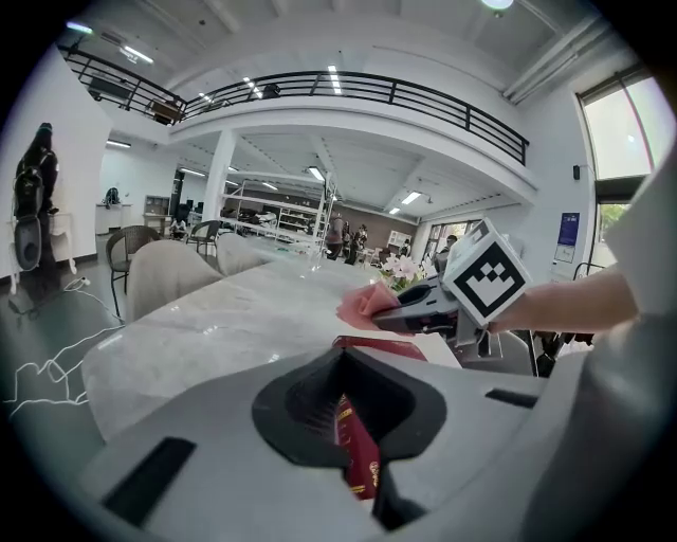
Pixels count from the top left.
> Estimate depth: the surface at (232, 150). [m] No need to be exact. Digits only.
2.2
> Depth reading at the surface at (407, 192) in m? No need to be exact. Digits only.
3.7
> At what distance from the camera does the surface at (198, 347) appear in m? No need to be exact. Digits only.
0.2
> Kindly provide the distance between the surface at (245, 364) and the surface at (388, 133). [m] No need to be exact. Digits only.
2.6
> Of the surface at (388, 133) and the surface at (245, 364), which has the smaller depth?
surface at (245, 364)
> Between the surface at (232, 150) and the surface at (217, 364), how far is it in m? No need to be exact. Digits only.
3.5
